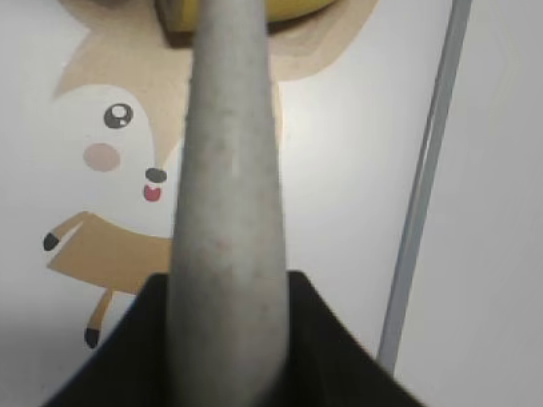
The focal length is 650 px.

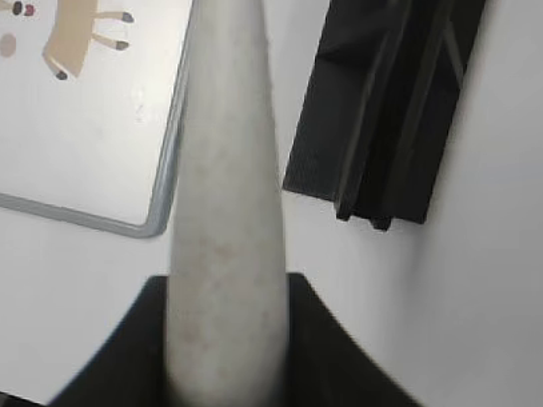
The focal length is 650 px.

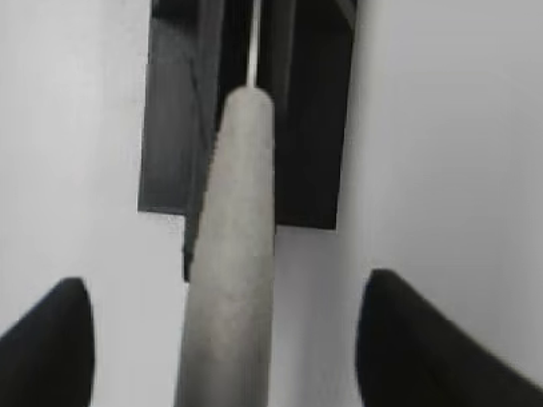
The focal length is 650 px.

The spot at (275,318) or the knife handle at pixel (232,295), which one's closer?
The knife handle at pixel (232,295)

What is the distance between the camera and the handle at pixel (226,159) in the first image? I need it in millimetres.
About 99mm

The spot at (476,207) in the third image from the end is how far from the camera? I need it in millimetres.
About 283mm

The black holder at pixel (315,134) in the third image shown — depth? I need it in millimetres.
About 264mm

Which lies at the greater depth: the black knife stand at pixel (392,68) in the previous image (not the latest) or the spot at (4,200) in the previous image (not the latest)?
The spot at (4,200) in the previous image (not the latest)

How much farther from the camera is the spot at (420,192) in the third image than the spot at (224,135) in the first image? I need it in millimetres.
175mm

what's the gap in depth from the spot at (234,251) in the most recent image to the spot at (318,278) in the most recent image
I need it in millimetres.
About 158mm

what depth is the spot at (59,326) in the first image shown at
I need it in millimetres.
About 248mm

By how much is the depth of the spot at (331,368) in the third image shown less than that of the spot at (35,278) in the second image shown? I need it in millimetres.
116mm

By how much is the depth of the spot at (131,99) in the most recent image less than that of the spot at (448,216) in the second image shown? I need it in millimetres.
107mm

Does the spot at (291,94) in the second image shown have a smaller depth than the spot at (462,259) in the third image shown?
No

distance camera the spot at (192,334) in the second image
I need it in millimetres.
About 92mm

